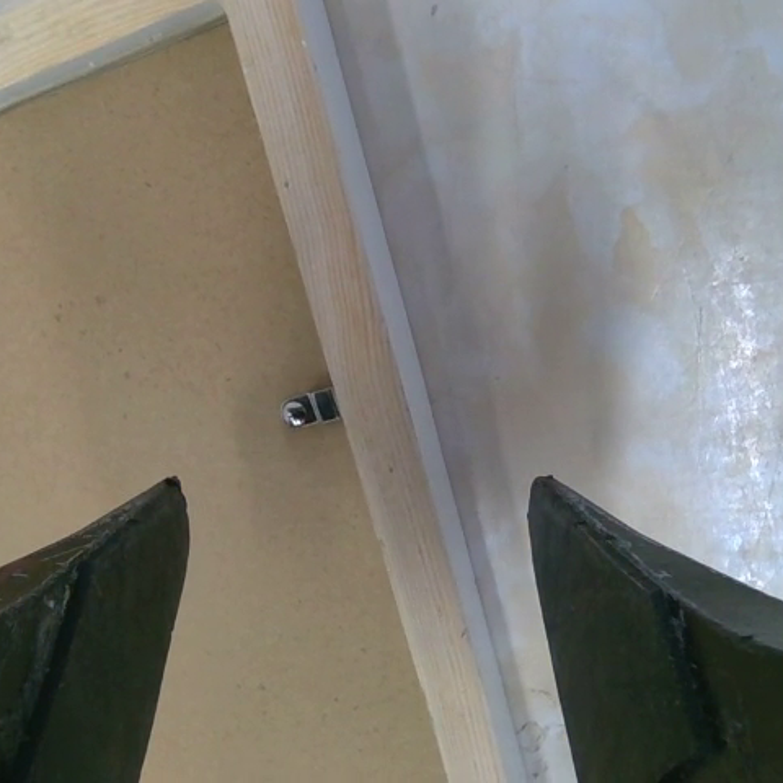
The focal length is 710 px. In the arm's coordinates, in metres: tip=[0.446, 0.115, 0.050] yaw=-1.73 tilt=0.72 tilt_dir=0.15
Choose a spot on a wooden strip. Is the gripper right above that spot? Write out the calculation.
Wooden strip: at (28, 49)
Where the gripper would land: (371, 478)
Offset right in the picture ≈ -0.077 m
Offset up in the picture ≈ 0.093 m
Picture right, in the arm's axes = (cos(yaw), sin(yaw)) = (cos(-1.73), sin(-1.73)) = (-0.159, -0.987)
Picture up, in the arm's axes = (-sin(yaw), cos(yaw)) = (0.987, -0.159)
Move = offset right × picture right + offset up × picture up = -0.077 × (-0.159, -0.987) + 0.093 × (0.987, -0.159) = (0.104, 0.061) m
Goal = tip + move = (0.446, 0.115) + (0.104, 0.061) = (0.550, 0.176) m
Distance to move = √(0.104² + 0.061²) = 0.121 m
Lined up (within 0.02 m)? 0.121 ≥ 0.02, so no
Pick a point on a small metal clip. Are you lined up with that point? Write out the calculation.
Small metal clip: at (312, 408)
Where the gripper would land: (371, 478)
Offset right in the picture ≈ -0.017 m
Offset up in the picture ≈ 0.012 m
Picture right, in the arm's axes = (cos(yaw), sin(yaw)) = (cos(-1.73), sin(-1.73)) = (-0.159, -0.987)
Picture up, in the arm's axes = (-sin(yaw), cos(yaw)) = (0.987, -0.159)
Move = offset right × picture right + offset up × picture up = -0.017 × (-0.159, -0.987) + 0.012 × (0.987, -0.159) = (0.015, 0.015) m
Goal = tip + move = (0.446, 0.115) + (0.015, 0.015) = (0.461, 0.130) m
Distance to move = √(0.015² + 0.015²) = 0.021 m
Lined up (within 0.02 m)? 0.021 ≥ 0.02, so no
